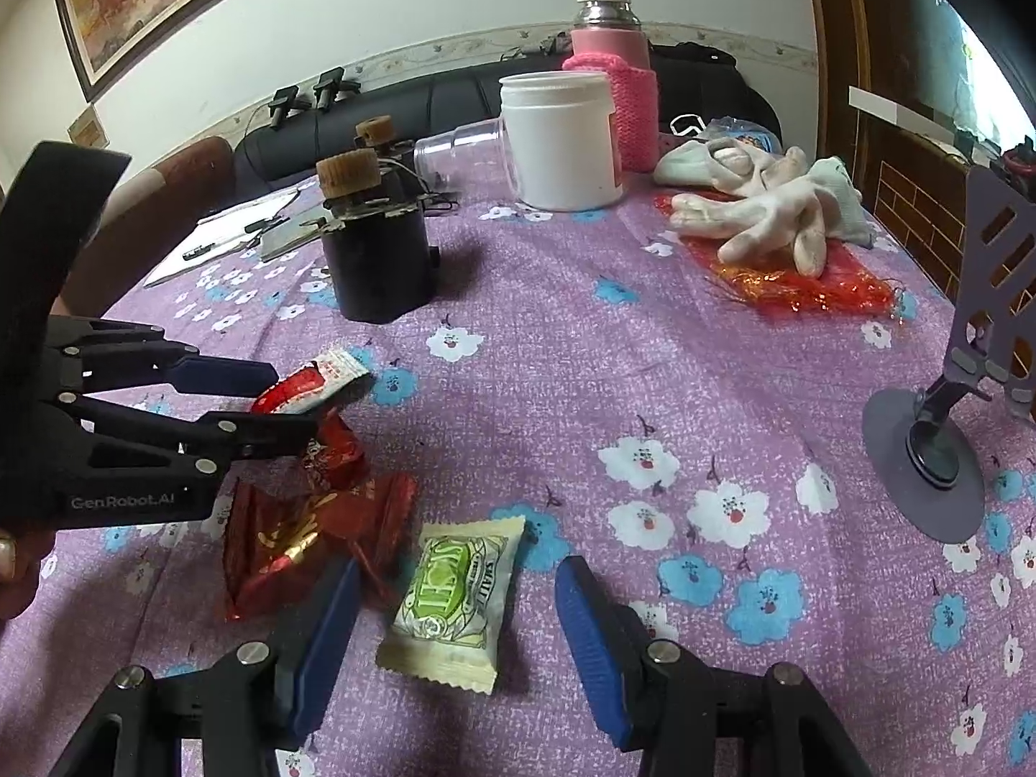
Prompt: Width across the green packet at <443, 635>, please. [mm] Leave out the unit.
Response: 26

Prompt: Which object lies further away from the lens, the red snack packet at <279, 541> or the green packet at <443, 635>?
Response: red snack packet

